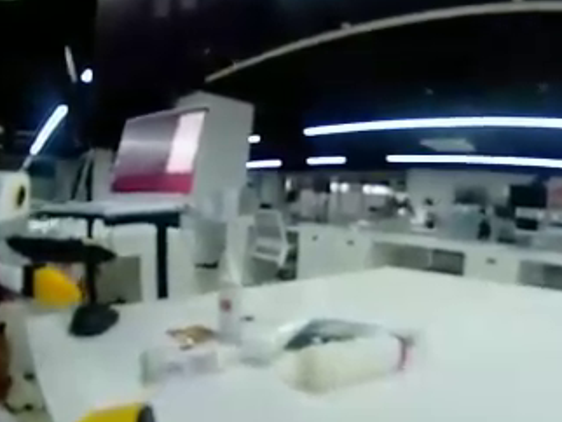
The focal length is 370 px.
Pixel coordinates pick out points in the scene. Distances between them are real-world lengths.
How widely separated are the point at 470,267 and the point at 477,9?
204.4 cm

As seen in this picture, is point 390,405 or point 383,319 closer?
point 390,405

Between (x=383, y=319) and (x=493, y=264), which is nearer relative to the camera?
(x=383, y=319)

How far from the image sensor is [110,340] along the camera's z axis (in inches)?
17.86

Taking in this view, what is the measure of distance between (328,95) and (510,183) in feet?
9.596

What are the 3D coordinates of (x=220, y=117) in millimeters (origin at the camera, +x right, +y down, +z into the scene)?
(-913, -1354, 5186)

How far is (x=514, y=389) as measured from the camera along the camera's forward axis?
12.28 inches

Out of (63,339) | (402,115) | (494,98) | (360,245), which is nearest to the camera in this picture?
(63,339)

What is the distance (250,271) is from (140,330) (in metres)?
3.452

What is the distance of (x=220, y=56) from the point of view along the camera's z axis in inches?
31.12

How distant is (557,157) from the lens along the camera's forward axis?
4015 mm

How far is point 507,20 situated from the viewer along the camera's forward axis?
2.318m

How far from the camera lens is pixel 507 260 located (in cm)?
211.9

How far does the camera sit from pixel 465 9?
2.327 meters

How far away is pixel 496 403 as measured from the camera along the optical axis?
0.946 ft

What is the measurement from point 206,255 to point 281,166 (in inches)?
67.71

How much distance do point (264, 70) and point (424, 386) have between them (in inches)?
193.01

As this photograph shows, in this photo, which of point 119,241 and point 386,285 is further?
point 119,241

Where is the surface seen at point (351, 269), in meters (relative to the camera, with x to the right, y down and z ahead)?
(0.582, 0.485, 2.965)

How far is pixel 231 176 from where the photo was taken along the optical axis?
5.221 metres

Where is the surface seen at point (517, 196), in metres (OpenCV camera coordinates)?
(3.278, -0.282, 4.357)

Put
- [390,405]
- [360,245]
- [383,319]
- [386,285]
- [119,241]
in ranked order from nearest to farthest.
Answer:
[390,405], [383,319], [386,285], [119,241], [360,245]

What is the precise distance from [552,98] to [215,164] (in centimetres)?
445.7
